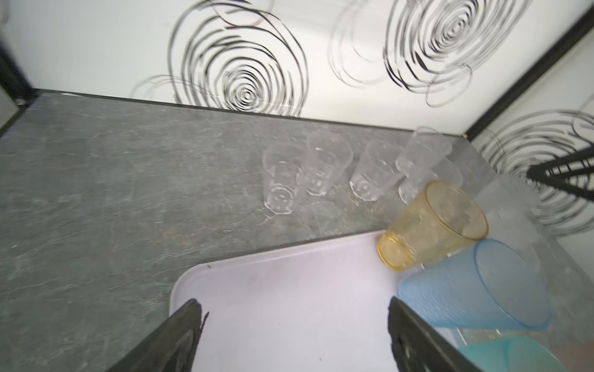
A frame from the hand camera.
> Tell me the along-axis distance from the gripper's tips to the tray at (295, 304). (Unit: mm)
It's 128mm.
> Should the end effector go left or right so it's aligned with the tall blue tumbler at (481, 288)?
I'm going with right.
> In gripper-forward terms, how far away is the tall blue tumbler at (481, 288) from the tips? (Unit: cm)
7.7cm.
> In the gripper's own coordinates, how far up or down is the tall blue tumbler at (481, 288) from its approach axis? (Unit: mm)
Move 84mm down.
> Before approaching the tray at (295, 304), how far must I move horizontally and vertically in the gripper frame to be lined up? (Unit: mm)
Move 3mm right and 173mm down.
